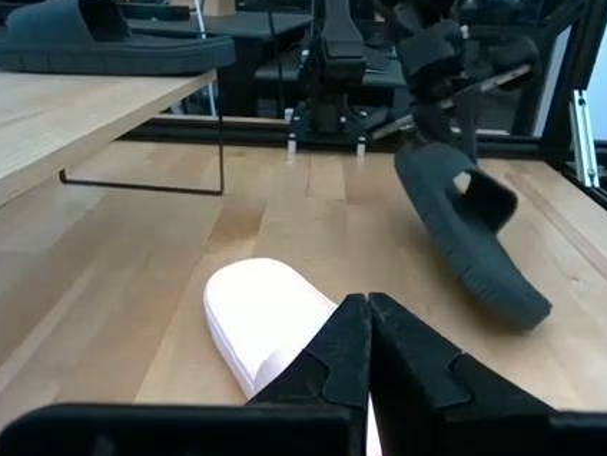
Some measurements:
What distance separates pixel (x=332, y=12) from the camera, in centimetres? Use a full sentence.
The camera is separated from pixel (x=332, y=12) by 66.9 centimetres.

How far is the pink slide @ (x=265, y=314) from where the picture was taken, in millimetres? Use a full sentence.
In camera coordinates, the pink slide @ (x=265, y=314) has a depth of 317 millimetres.

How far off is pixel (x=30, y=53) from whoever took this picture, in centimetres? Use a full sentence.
From the viewpoint of this photo, pixel (x=30, y=53) is 41.5 centimetres away.

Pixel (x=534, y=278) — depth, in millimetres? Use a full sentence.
The camera sees pixel (x=534, y=278) at a depth of 418 millimetres.

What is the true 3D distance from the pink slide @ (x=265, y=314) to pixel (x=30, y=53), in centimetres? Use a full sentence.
The real-world distance between the pink slide @ (x=265, y=314) and pixel (x=30, y=53) is approximately 31.7 centimetres.

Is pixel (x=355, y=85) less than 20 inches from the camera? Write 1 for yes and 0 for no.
0

